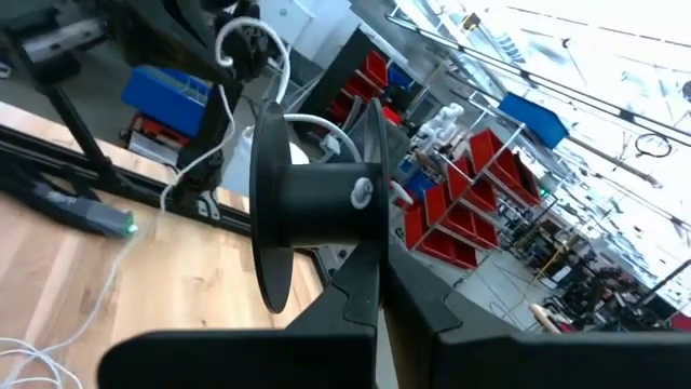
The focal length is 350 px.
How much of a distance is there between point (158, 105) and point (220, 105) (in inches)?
59.99

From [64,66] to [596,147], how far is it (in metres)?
5.226

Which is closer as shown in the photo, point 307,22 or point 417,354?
point 417,354

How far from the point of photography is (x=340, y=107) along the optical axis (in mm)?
4698

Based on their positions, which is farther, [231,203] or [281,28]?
[281,28]

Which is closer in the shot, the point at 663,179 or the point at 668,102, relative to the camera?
the point at 668,102

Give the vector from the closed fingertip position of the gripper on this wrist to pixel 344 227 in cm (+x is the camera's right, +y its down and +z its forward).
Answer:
(-1.1, -0.8, 0.8)

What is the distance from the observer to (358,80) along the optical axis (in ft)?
14.934

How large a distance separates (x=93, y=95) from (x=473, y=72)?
15.436 ft

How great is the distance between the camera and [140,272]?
1.869ft

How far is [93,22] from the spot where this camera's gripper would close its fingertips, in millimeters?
254

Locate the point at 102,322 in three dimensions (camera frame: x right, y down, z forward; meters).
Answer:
(-0.330, 0.170, 0.467)

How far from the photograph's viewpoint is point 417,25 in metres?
5.180

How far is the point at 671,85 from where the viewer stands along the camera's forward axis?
3.533m

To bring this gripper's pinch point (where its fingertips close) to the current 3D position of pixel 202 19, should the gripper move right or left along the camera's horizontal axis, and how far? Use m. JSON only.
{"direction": "left", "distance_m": 0.115}

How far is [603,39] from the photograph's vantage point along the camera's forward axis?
12.900 feet

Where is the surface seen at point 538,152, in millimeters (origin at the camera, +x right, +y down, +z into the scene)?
(1846, -419, 3363)

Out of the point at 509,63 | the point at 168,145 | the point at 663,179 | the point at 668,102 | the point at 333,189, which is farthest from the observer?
the point at 509,63

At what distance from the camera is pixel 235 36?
0.525m

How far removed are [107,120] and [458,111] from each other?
9.623 ft

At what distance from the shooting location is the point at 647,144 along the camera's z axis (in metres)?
3.783

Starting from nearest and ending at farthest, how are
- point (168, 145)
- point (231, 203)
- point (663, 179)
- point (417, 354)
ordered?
point (417, 354), point (231, 203), point (168, 145), point (663, 179)

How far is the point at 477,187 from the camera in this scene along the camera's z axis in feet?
10.723

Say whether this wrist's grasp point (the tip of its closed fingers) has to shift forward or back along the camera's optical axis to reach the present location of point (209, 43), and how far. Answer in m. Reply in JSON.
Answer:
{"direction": "forward", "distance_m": 0.141}

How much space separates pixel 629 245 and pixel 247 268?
482.7 centimetres

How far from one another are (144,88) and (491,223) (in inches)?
129.33

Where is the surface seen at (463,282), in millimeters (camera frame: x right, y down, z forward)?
(1348, 996, 4038)
